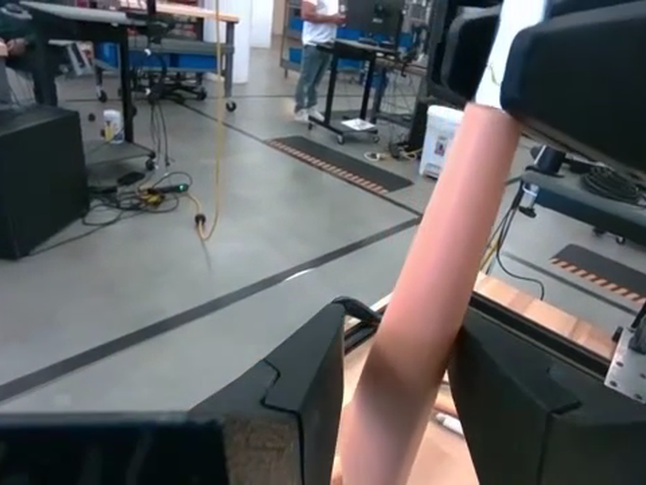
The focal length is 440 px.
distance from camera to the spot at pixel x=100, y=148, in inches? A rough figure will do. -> Approximately 121 in.
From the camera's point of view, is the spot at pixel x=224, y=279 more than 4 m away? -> nope
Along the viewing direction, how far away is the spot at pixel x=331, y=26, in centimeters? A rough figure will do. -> Around 429 cm.
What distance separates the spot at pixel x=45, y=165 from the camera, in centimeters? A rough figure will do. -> It's roughly 214 cm from the lens.
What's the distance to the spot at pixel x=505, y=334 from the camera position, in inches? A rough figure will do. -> Depth: 3 in.
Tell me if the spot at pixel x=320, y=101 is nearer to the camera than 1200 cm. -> yep
